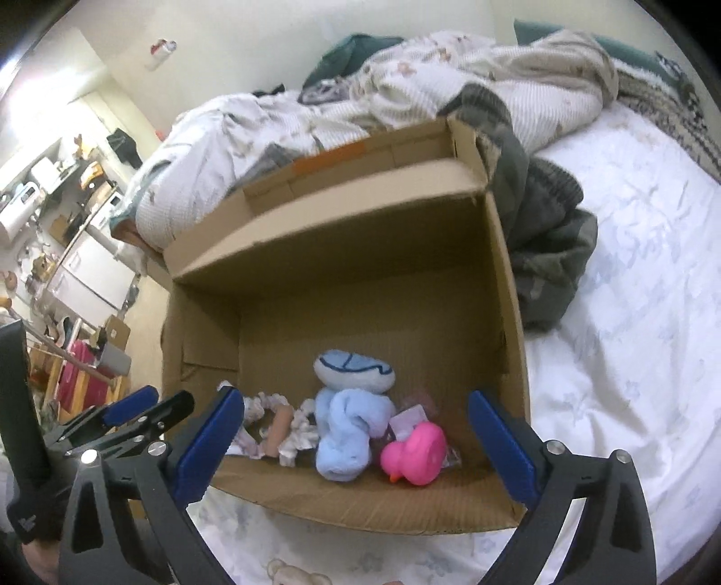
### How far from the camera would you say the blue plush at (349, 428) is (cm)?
about 18 cm

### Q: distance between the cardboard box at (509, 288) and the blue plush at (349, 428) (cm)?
about 13 cm

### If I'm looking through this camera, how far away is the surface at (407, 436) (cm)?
about 20 cm

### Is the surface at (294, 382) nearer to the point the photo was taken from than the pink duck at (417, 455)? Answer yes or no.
no

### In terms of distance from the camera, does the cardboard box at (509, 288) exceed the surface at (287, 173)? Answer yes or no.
no

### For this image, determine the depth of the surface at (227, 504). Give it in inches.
about 9 in

